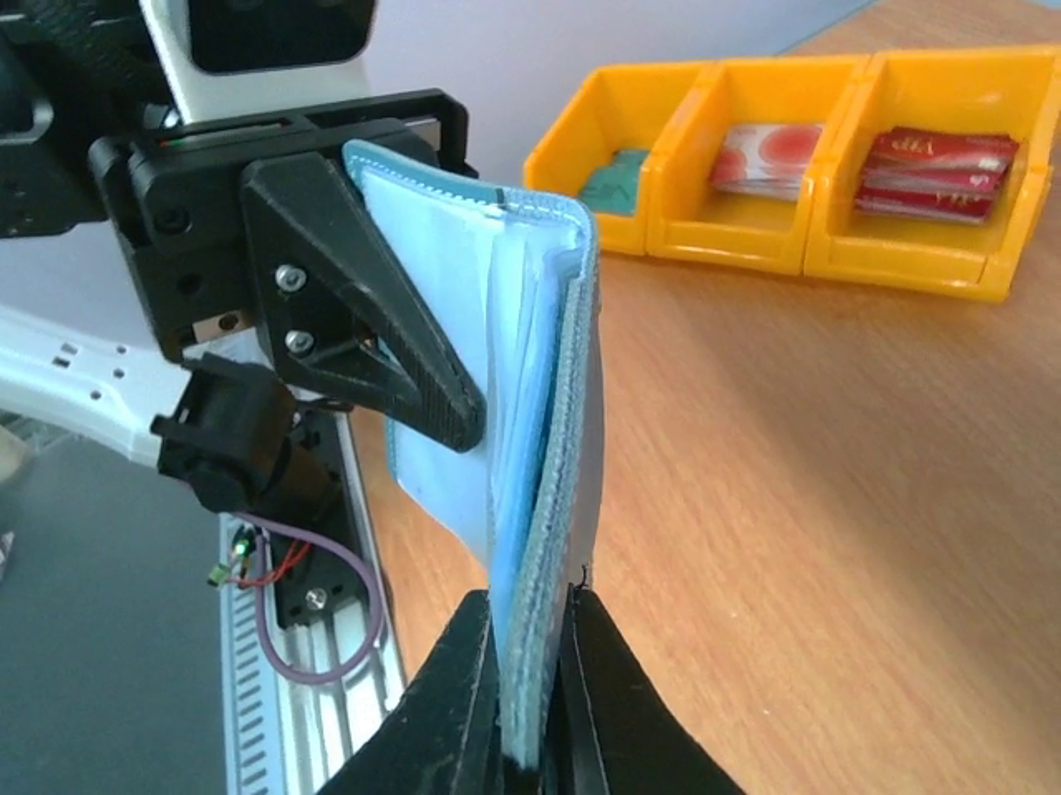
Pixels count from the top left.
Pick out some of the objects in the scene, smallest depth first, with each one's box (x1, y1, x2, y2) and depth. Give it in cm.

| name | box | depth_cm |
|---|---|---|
| yellow plastic bin | [804, 46, 1061, 301] | 44.2 |
| red packet | [862, 161, 1005, 195] | 44.3 |
| red packet | [855, 186, 995, 224] | 45.8 |
| red packet | [867, 128, 1020, 172] | 47.9 |
| yellow plastic bin | [647, 56, 870, 275] | 53.5 |
| yellow plastic bin | [524, 63, 705, 255] | 61.3 |

